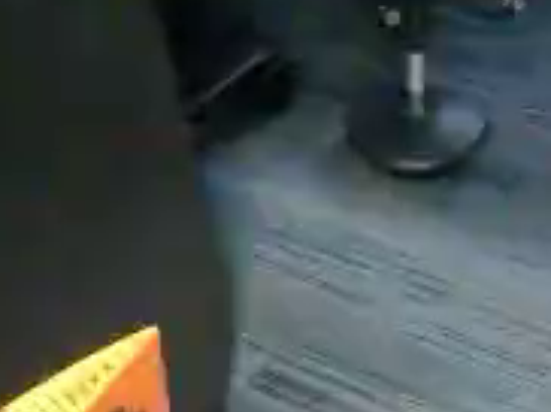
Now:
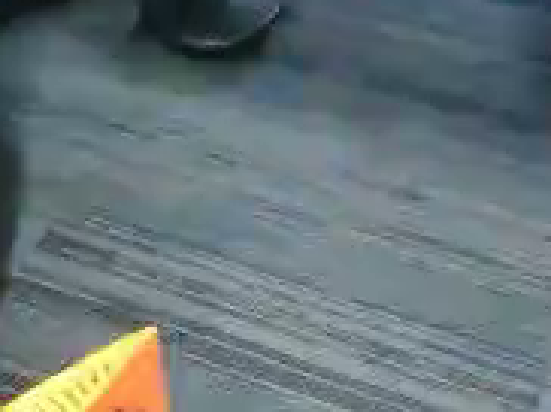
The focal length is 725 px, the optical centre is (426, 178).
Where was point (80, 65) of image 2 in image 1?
[289, 185]
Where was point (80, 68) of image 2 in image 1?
[290, 188]
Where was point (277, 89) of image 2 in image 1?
[485, 212]
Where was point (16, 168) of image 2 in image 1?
[233, 295]
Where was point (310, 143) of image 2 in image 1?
[523, 275]
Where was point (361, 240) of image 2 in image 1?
out of view
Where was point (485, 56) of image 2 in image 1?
out of view
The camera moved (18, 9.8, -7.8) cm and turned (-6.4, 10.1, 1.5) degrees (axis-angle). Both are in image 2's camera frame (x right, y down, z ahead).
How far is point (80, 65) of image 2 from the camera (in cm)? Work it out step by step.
Same point in image 1: (289, 185)
Lens distortion: small
Without the rotation = (289, 185) rotated by (6.4, -10.1, -1.5) degrees = (149, 107)
Disparity in x = 149 - 80 = 69 px
Pixels from centre = 149 - 426 = -277 px
Depth = (focal length × move right - pixels from centre × move ahead) / disparity = (725 × 18 - (-277) × (-7.8)) / 69 = (13050 - 2160.6) / 69 = 10889.4 / 69 = 157.8 cm
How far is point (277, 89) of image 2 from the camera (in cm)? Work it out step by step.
Same point in image 1: (485, 212)
Lens distortion: small
Without the rotation = (485, 212) rotated by (6.4, -10.1, -1.5) degrees = (357, 131)
Disparity in x = 357 - 277 = 80 px
Pixels from centre = 357 - 426 = -69 px
Depth = (focal length × move right - pixels from centre × move ahead) / disparity = (725 × 18 - (-69) × (-7.8)) / 80 = (13050 - 538.2) / 80 = 12511.8 / 80 = 156.4 cm
